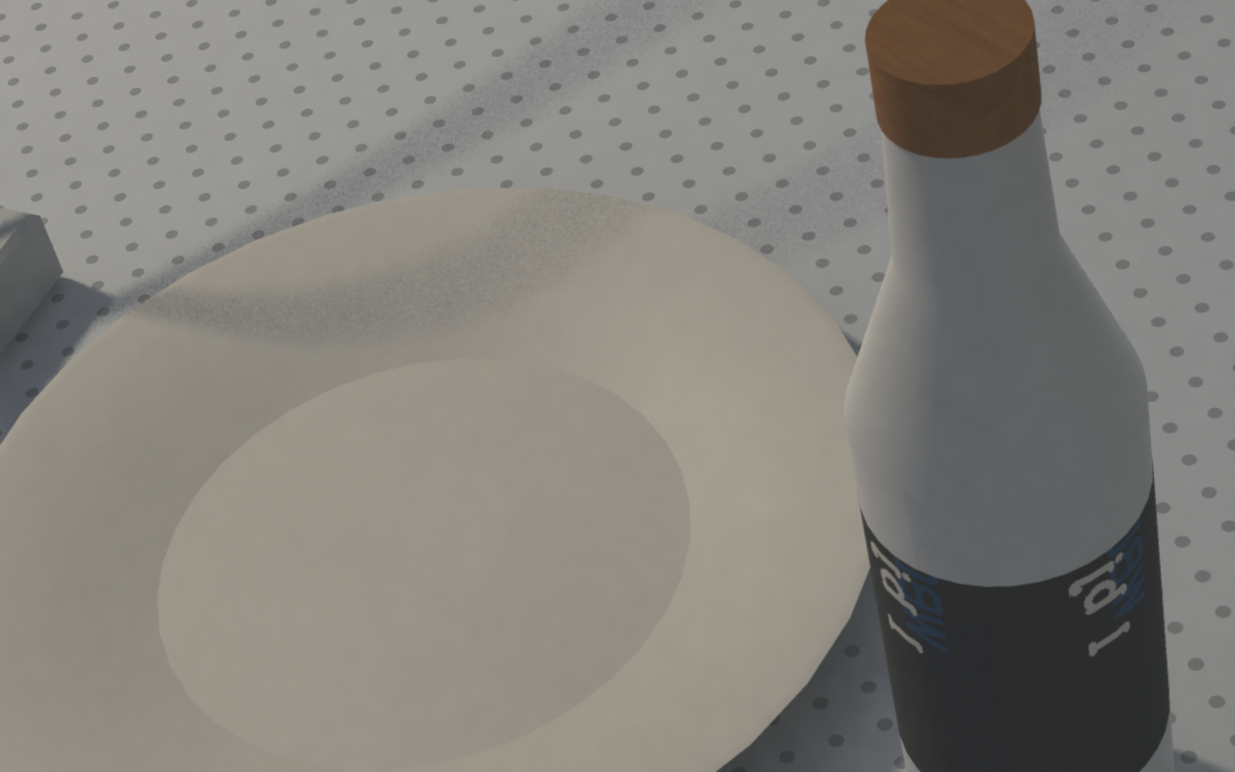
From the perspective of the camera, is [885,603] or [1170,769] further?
[1170,769]

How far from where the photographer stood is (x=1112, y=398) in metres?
0.572

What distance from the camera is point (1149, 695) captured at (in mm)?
630

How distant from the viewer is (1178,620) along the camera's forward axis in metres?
0.720

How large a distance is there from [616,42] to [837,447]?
0.210 meters

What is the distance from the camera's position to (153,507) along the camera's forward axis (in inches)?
31.49

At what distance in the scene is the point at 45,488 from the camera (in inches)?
31.45

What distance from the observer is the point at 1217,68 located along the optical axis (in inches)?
33.86

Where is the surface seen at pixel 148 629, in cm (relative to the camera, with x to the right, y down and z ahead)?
(-12.2, 6.3, 77.1)

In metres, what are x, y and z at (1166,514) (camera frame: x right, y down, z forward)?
(0.137, 0.032, 0.744)

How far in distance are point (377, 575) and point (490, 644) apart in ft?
0.136

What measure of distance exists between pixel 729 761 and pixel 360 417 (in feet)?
0.531

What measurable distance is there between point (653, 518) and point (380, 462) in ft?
0.265

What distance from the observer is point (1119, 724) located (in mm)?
625

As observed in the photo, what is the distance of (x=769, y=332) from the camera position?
0.791 meters

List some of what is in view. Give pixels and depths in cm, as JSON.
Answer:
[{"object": "plate", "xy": [434, 503], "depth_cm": 78.6}]

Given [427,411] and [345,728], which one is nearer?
[345,728]

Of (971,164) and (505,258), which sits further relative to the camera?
(505,258)
